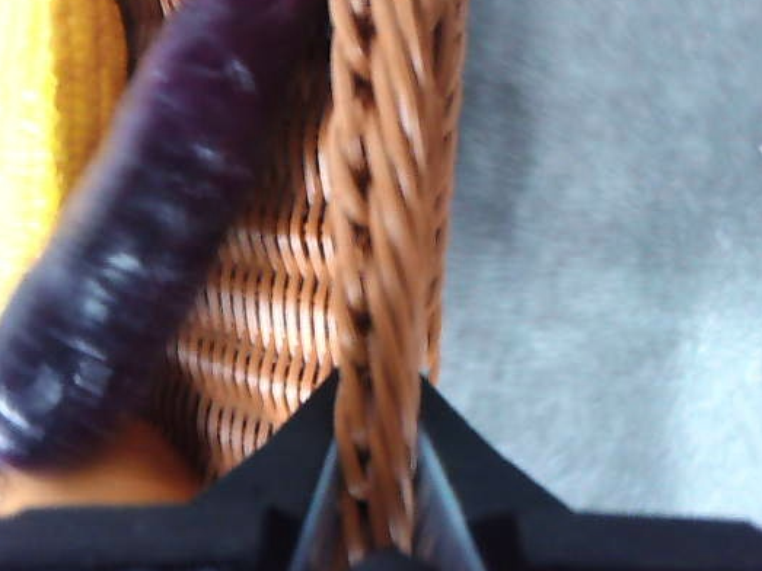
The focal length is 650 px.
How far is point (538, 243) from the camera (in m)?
0.171
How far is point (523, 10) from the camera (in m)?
0.166
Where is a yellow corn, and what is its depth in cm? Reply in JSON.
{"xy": [38, 99], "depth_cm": 15.9}
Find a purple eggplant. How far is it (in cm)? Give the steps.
Location: (155, 214)
Opposite edges: (96, 161), (226, 232)
Size in pixels = √((226 - 96)² + (232 - 161)²) = 148 px
Real size ≈ 3.1 cm
Distance = focal length · real size / size in pixels = 650 · 3.1 / 148 = 13.6 cm
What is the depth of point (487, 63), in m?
0.173
